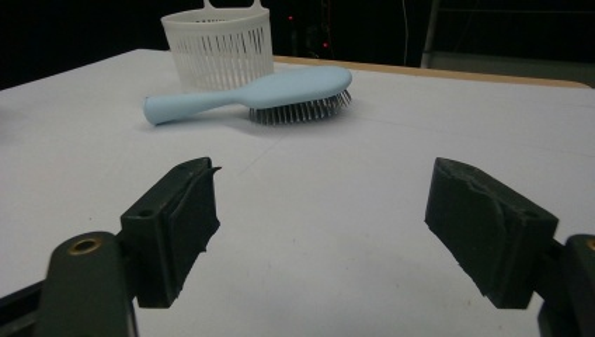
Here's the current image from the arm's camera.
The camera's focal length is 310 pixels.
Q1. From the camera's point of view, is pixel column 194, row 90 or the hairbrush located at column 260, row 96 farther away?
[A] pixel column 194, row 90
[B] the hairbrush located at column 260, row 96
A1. [A]

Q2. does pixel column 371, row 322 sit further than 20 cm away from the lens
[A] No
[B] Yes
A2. [A]

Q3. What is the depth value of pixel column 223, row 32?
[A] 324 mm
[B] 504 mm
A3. [A]

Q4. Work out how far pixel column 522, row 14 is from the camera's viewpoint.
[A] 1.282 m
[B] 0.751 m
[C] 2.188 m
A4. [A]

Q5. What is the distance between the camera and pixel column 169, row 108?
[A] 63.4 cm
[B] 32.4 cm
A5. [B]

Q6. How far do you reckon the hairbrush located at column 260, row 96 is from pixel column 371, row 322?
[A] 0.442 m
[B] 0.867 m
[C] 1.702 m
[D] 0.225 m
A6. [D]

